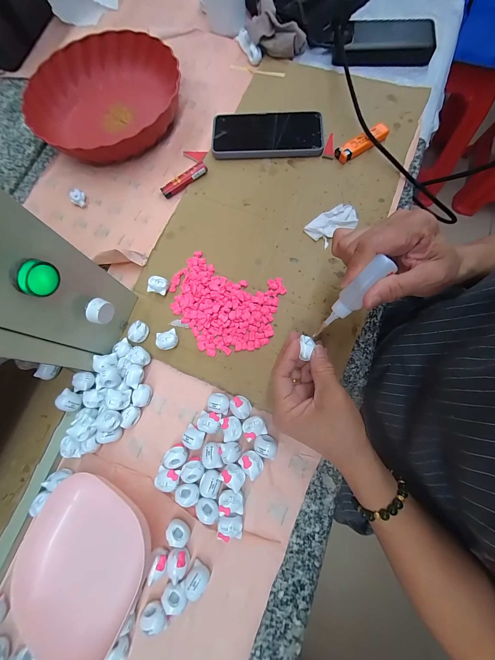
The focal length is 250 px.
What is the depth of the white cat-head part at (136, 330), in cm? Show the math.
Opposite edges: (138, 320), (138, 343)
Actual span ~ 2.9 cm
Span in the image = 343 - 320 = 23 px
Depth = focal length * actual span / span in the image = 250 * 2.9 / 23 = 31.5 cm
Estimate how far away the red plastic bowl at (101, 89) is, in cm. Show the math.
Opposite edges: (23, 96), (179, 96)
Actual span ~ 24.6 cm
Span in the image = 179 - 23 = 156 px
Depth = focal length * actual span / span in the image = 250 * 24.6 / 156 = 39.4 cm
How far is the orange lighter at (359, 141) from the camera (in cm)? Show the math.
Opposite edges: (336, 158), (388, 127)
Actual span ~ 8.7 cm
Span in the image = sqrt((388 - 336)**2 + (158 - 127)**2) = 61 px
Depth = focal length * actual span / span in the image = 250 * 8.7 / 61 = 35.7 cm
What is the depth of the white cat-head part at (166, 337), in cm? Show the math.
Opposite edges: (155, 344), (177, 336)
Actual span ~ 2.9 cm
Span in the image = sqrt((177 - 155)**2 + (344 - 336)**2) = 23 px
Depth = focal length * actual span / span in the image = 250 * 2.9 / 23 = 31.5 cm
